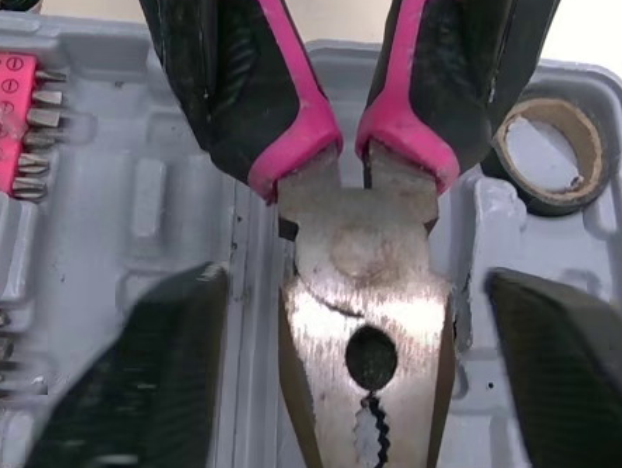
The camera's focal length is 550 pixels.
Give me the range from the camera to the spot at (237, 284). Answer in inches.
Approx. 5.8 inches
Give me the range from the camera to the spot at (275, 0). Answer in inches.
Approx. 3.7 inches
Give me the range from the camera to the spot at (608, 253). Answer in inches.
Approx. 6.9 inches
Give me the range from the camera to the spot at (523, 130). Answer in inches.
Approx. 7.2 inches
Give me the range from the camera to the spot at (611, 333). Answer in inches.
Approx. 2.9 inches
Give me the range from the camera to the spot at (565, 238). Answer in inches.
Approx. 6.9 inches
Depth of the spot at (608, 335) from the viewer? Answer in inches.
Approx. 2.9 inches
